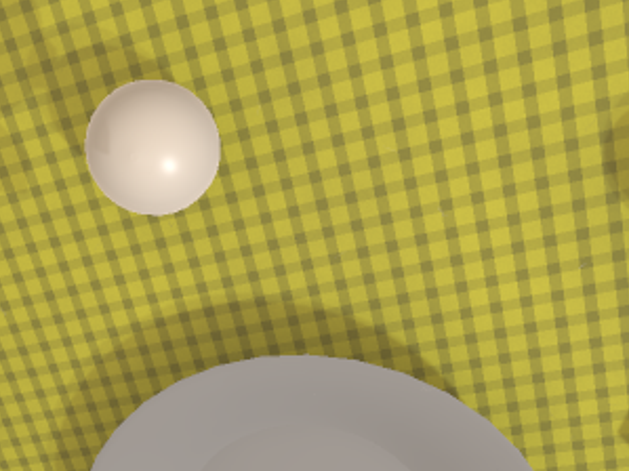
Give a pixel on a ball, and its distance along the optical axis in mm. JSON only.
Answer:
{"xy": [152, 148], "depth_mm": 149}

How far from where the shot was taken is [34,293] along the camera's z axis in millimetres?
201

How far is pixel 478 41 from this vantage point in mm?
182

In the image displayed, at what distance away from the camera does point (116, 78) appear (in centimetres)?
18.2

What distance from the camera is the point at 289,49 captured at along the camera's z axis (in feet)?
0.595
